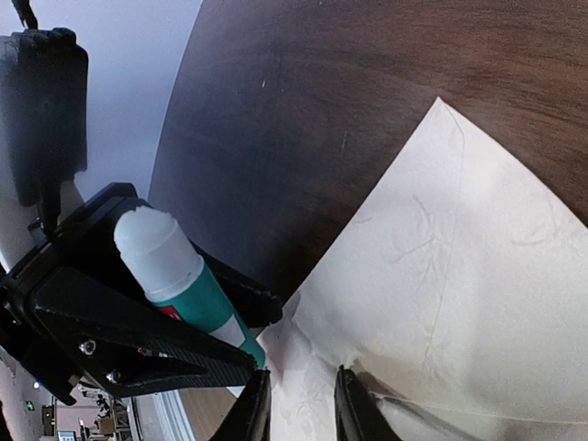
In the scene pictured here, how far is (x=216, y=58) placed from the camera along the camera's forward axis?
0.267 meters

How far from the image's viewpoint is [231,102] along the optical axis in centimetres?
21.1

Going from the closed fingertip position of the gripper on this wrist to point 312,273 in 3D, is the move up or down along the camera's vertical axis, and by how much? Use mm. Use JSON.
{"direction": "up", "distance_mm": 34}

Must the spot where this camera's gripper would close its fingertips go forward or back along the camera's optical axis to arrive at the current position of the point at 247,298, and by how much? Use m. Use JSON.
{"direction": "forward", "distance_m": 0.021}

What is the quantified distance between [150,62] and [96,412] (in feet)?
12.813

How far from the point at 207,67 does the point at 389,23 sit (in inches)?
9.82

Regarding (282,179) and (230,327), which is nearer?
(230,327)

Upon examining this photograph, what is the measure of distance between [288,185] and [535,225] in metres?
0.102

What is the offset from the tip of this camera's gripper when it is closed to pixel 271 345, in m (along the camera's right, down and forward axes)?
(-0.014, 0.004, 0.043)

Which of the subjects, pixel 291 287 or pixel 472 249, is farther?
pixel 291 287

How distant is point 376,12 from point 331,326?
0.398 feet

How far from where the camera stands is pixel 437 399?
0.225 ft

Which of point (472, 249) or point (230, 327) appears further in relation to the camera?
point (230, 327)

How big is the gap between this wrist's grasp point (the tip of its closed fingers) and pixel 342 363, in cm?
1.6

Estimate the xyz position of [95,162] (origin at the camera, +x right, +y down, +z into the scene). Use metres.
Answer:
(-0.355, -0.099, 0.460)

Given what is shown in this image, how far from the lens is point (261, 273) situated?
15.0 centimetres

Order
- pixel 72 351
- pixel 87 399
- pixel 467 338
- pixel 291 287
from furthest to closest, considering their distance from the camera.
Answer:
1. pixel 87 399
2. pixel 291 287
3. pixel 72 351
4. pixel 467 338

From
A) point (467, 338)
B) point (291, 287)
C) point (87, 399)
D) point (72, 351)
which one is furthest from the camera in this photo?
point (87, 399)

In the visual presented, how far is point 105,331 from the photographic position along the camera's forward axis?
0.082m

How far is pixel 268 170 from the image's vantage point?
0.506 feet

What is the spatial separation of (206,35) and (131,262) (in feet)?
1.145

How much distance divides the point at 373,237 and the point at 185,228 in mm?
217

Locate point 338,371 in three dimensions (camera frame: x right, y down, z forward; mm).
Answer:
(13, 50, 93)

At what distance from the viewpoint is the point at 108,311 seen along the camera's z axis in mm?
84

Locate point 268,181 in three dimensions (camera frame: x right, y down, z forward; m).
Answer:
(-0.015, -0.018, 0.153)

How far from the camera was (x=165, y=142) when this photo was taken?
41.7 cm

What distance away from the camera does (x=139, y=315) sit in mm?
87
